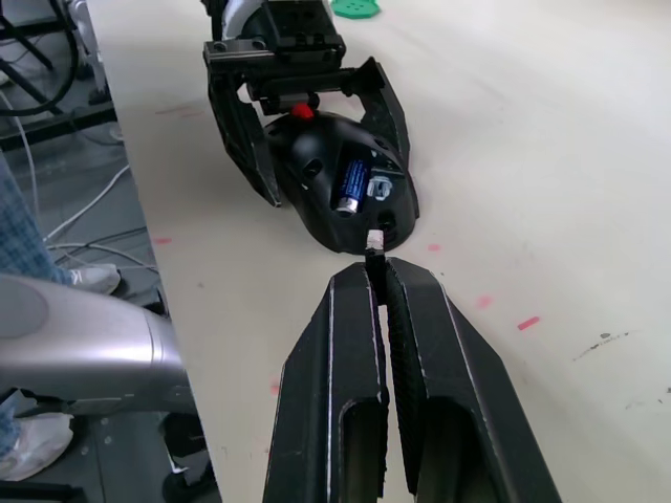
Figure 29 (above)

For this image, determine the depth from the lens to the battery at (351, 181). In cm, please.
The depth is 19.4 centimetres.
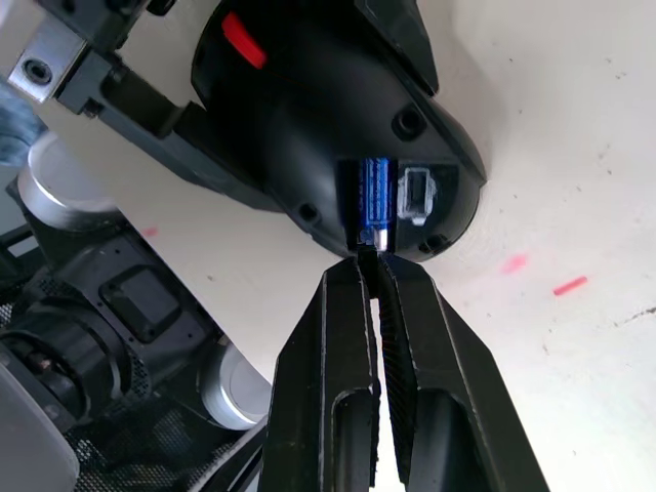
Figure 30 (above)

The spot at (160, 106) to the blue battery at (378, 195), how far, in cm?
That's roughly 7.1 centimetres.
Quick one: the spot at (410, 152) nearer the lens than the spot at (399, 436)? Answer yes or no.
No.
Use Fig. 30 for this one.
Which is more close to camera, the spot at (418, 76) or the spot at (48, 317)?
The closer one is the spot at (418, 76).
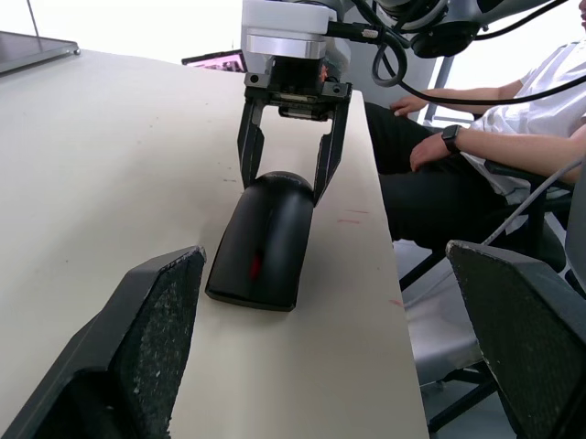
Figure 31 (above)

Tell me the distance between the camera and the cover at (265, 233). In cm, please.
Close to 23.6 centimetres.
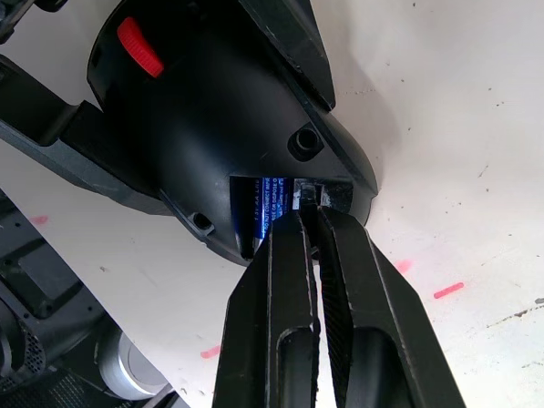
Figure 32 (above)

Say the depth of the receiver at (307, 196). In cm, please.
I'd say 10.8 centimetres.
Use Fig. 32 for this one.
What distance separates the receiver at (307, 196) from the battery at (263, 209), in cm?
approx 1.7 centimetres
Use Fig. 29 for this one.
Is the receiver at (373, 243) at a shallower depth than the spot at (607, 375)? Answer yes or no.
Yes.
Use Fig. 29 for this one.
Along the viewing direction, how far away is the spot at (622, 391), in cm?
I'd estimate 15.4 centimetres.
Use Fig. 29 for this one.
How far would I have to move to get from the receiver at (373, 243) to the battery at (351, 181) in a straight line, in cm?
Roughly 8.7 centimetres.
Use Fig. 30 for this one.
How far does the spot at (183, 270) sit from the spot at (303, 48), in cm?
That's roughly 11.7 centimetres.
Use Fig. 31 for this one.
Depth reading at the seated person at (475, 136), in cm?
Around 88.0 centimetres.
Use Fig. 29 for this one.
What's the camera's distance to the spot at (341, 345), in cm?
Depth: 6.6 centimetres.
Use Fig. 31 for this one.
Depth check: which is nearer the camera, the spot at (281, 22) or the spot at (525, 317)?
The spot at (525, 317) is the nearer one.
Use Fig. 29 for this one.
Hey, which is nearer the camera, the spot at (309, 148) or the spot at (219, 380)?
The spot at (219, 380) is the nearer one.
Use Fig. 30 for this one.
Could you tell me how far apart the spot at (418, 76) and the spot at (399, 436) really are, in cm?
Best guess: 9.5 centimetres.
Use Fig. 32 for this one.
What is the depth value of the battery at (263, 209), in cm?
11.7 centimetres from the camera.
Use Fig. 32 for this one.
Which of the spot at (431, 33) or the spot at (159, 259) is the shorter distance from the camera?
It's the spot at (431, 33).
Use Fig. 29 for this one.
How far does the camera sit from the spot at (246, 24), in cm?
Maybe 21.3 centimetres.
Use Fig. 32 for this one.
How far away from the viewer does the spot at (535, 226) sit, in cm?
12.3 centimetres or so.
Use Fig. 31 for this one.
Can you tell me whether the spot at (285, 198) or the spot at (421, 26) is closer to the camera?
Pretty sure it's the spot at (285, 198).
